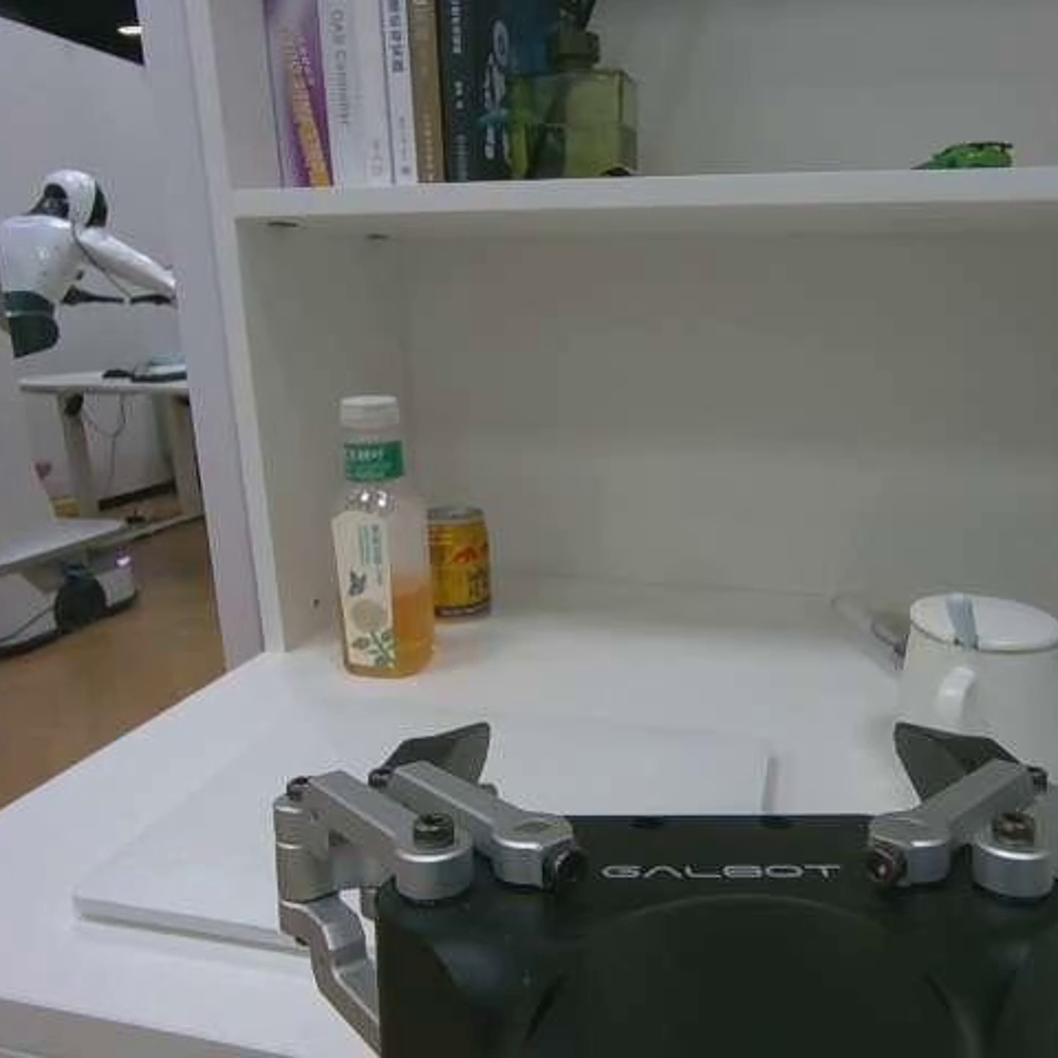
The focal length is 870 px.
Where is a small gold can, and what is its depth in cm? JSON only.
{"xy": [459, 560], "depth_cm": 73.7}
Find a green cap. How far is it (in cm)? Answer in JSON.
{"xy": [371, 413], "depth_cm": 60.8}
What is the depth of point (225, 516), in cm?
95.0
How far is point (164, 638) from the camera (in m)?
2.680
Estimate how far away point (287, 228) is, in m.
0.661
